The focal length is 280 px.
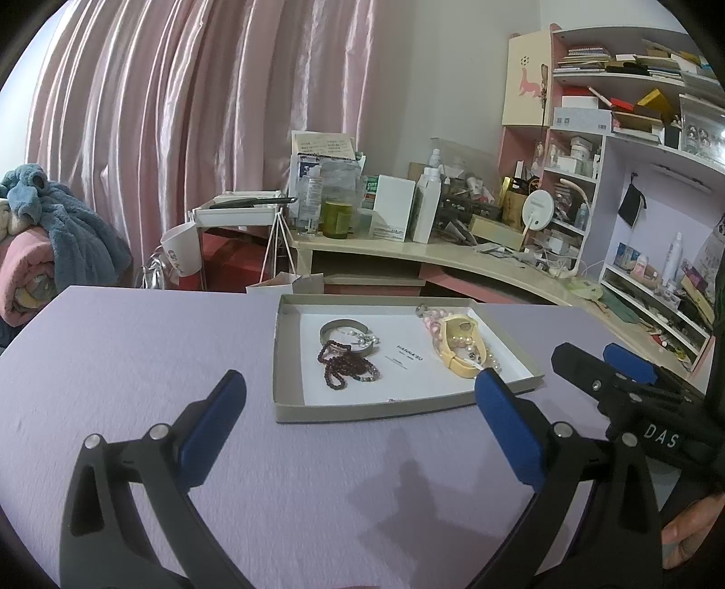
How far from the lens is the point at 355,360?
291 mm

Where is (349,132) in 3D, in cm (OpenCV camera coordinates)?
(-4.3, -58.7, 87.9)

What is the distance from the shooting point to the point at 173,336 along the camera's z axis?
27.9 centimetres

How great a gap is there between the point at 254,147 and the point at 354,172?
0.387m

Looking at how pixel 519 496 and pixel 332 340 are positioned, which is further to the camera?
pixel 332 340

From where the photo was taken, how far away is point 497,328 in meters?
0.361

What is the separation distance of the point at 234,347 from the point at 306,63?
3.312 feet

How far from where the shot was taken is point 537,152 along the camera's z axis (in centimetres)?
86.2

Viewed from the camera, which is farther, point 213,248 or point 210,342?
point 213,248

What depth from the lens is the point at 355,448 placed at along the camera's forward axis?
0.201 meters

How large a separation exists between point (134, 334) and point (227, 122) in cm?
84.4

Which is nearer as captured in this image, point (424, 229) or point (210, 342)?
point (210, 342)

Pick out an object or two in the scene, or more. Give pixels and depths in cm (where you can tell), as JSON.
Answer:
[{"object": "dark red bead strand", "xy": [347, 367]}, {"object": "silver bangle", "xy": [345, 327]}, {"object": "pink bead bracelet", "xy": [431, 320]}, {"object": "shallow grey box lid", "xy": [290, 410], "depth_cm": 20.2}, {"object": "yellow strap", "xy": [458, 351]}]

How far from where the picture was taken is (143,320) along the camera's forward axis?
11.45 inches

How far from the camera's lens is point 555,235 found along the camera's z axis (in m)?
0.896

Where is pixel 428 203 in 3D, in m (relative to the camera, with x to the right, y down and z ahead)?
(0.202, -0.279, 0.789)

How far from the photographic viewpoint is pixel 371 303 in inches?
15.32

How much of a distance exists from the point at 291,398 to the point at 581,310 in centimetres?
67.7
